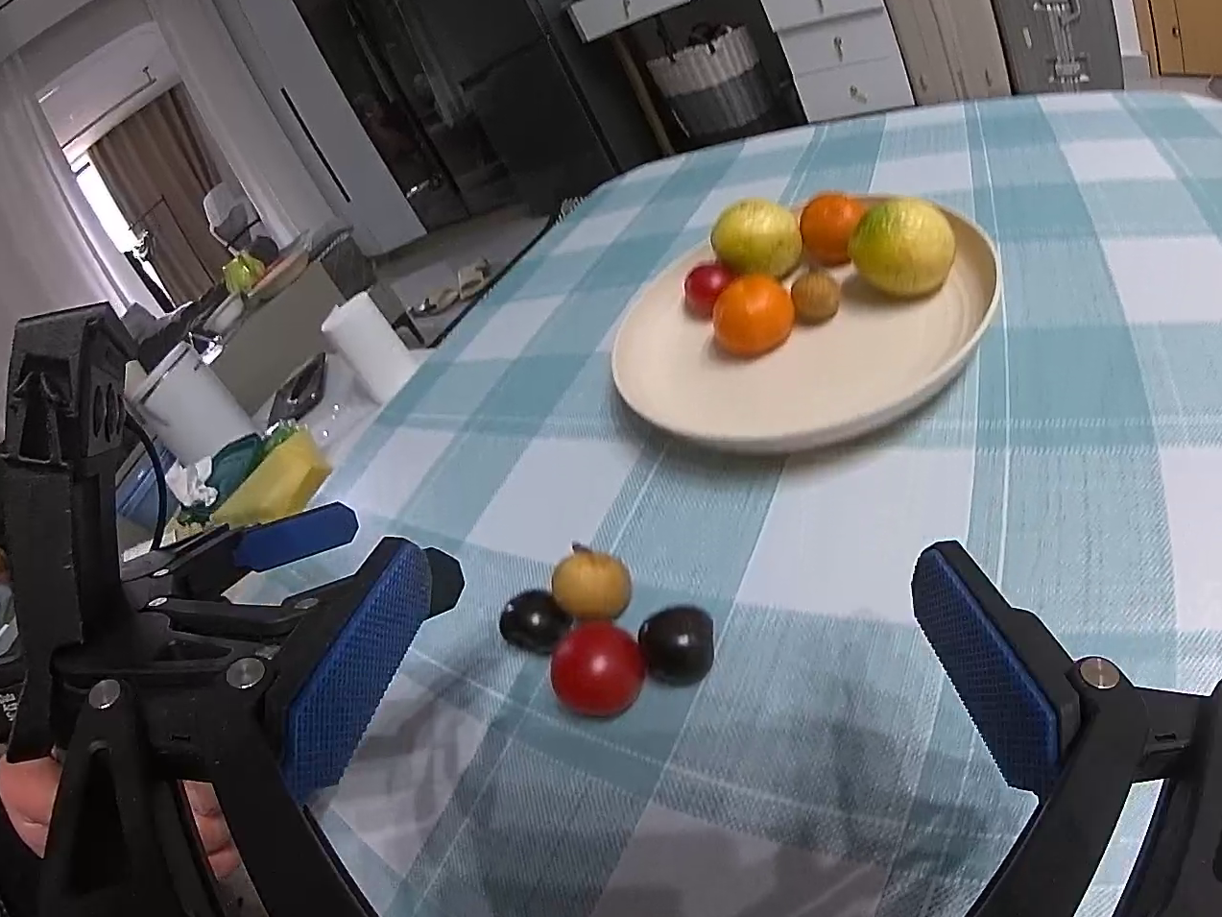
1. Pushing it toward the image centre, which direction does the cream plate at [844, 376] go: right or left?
left
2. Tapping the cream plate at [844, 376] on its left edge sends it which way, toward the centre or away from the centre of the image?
away from the centre
